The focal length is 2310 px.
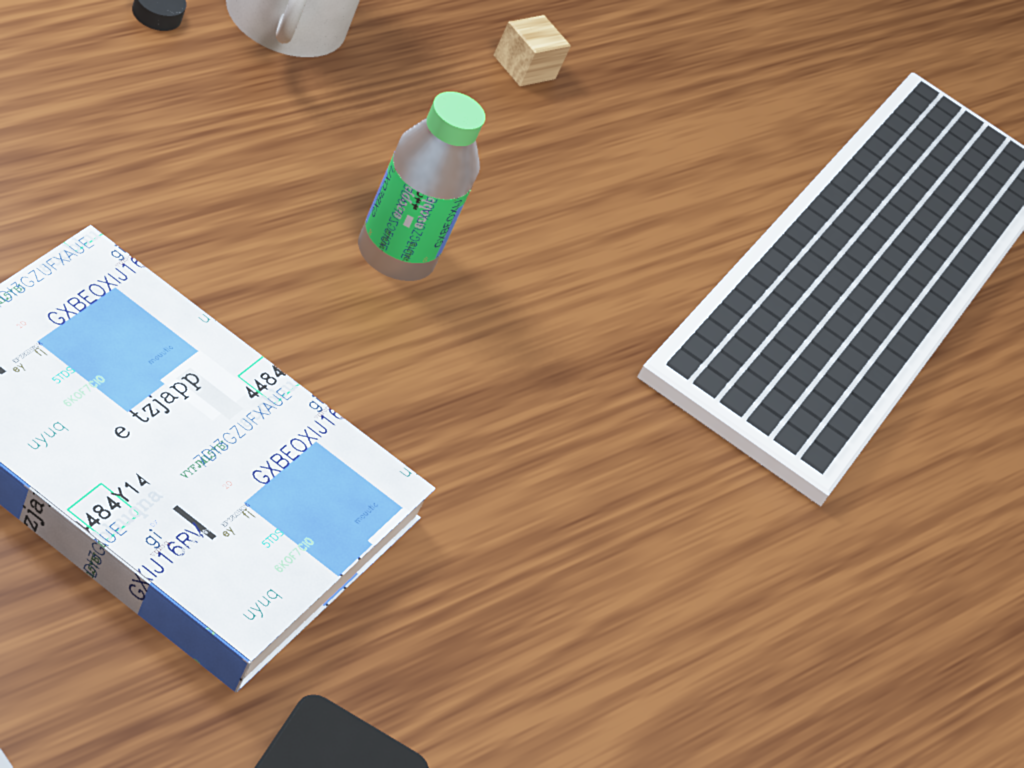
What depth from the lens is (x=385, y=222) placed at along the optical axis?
1.313m

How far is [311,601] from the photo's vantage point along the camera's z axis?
3.670ft

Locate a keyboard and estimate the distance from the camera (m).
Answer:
(849, 290), 1.454 m

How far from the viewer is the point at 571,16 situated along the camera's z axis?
5.168ft

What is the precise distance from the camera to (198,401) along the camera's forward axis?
1.181 meters

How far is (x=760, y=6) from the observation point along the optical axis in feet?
5.469

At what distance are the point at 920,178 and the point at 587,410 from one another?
371 mm

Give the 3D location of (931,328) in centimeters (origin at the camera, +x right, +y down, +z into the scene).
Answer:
(26.4, -3.5, 145.2)

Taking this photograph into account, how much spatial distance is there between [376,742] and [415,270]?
333 millimetres

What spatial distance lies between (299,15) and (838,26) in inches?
18.96

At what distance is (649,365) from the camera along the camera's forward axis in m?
1.340

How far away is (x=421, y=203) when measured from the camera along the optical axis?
50.92 inches

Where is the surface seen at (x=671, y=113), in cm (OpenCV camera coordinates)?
(10.6, -18.1, 154.0)

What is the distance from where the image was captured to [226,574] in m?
1.112

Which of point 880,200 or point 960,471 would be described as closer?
point 960,471

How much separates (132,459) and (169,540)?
0.168 feet

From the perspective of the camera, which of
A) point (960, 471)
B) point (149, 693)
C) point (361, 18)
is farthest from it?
point (361, 18)

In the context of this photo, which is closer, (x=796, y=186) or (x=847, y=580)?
(x=847, y=580)

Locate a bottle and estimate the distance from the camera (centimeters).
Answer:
(424, 190), 128.7 centimeters
